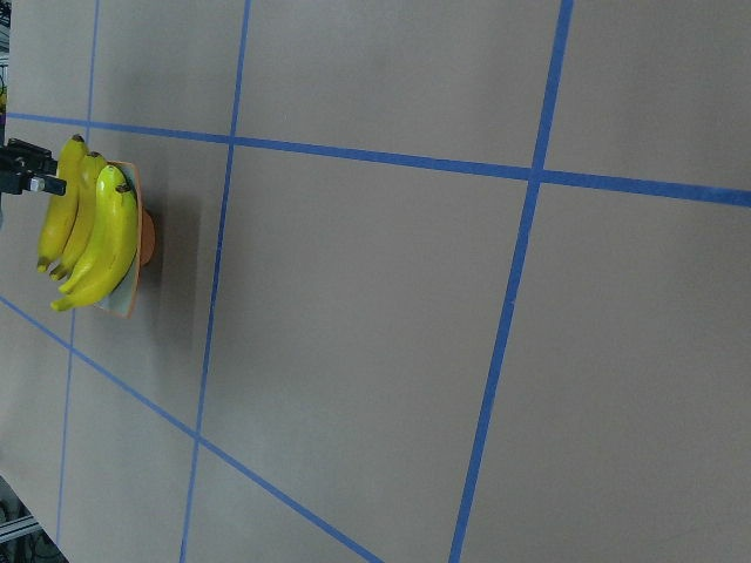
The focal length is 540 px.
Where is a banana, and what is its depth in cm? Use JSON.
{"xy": [63, 205], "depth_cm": 74.9}
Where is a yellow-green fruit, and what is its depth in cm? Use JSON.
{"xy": [115, 222], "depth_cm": 72.8}
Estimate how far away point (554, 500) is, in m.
0.43
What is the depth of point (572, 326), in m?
0.42
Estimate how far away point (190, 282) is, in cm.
74.1
